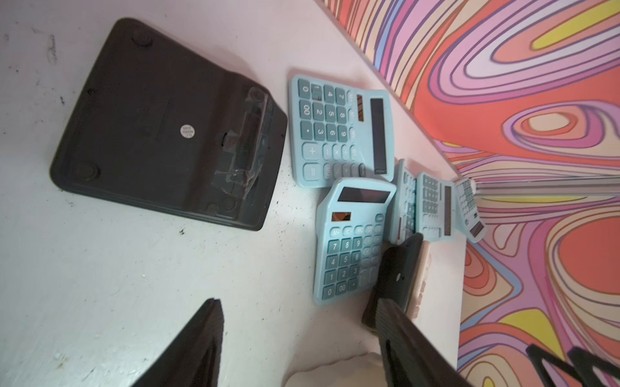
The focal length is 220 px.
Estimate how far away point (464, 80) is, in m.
0.37
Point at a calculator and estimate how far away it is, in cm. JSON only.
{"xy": [352, 210], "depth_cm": 26.6}
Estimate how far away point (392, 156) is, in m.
0.30
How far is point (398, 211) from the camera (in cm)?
30.2
